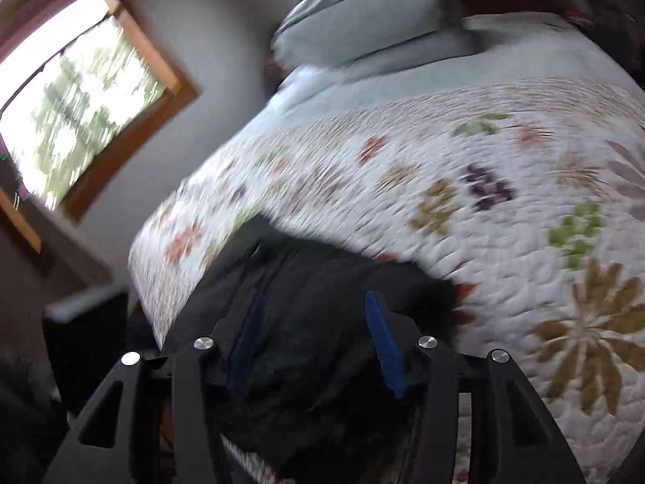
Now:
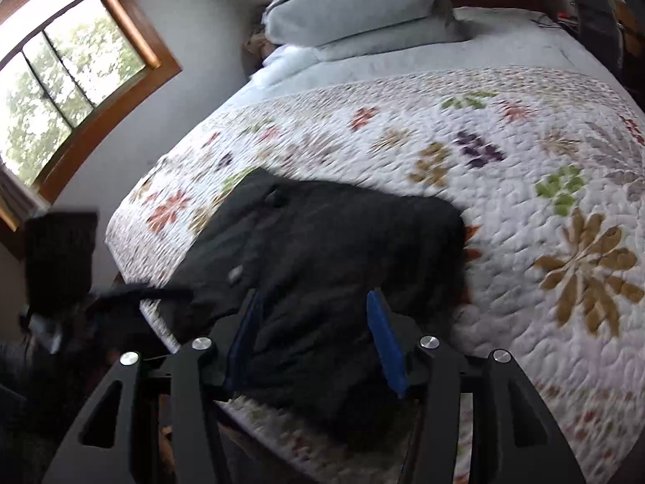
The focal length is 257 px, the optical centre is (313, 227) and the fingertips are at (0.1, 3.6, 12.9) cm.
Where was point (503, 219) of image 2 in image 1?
[506, 275]
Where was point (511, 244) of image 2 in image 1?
[510, 307]
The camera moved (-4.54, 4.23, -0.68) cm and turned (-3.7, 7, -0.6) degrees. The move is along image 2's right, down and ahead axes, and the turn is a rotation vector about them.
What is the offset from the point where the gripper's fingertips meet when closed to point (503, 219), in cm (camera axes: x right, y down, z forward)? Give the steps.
Same point in image 1: (506, 275)
Lens distortion: too large to triangulate
Depth by eye ≈ 21.5 cm
Right of the camera ≈ 20.0 cm
Down from the camera ≈ -0.8 cm
Offset = (right, down, depth) - fingertips = (20.0, -0.8, 21.5) - (0.1, 3.6, 12.9) = (19.9, -4.4, 8.6) cm
Between the fingers? no
